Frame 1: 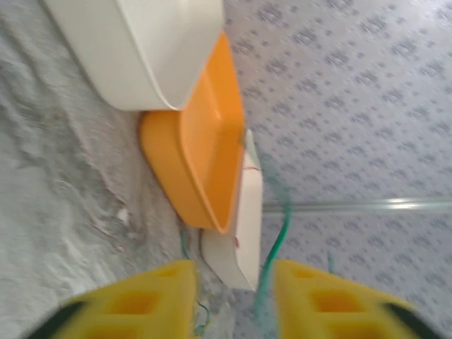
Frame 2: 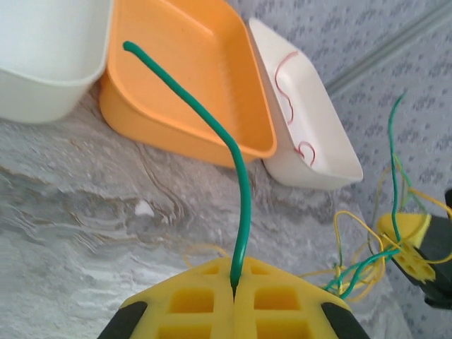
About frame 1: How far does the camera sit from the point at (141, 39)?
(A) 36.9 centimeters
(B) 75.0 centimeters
A
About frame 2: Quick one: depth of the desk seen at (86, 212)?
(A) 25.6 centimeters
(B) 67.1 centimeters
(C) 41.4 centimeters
A
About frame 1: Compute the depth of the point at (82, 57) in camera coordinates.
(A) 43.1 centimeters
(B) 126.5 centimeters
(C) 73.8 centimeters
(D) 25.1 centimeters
D
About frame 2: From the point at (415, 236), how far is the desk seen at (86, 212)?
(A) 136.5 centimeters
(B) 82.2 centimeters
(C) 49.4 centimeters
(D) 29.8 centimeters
D
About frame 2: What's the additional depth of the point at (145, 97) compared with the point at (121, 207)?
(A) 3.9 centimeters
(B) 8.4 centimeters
B
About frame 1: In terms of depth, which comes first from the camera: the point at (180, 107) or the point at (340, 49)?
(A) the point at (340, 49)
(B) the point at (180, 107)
B
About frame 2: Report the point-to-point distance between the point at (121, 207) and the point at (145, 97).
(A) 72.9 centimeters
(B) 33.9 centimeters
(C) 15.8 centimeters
C
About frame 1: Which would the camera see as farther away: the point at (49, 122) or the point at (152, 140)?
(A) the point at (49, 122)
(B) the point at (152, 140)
B
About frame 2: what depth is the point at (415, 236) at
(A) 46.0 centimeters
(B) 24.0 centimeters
B
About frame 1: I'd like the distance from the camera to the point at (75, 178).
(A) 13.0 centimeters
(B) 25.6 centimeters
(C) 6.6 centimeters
B
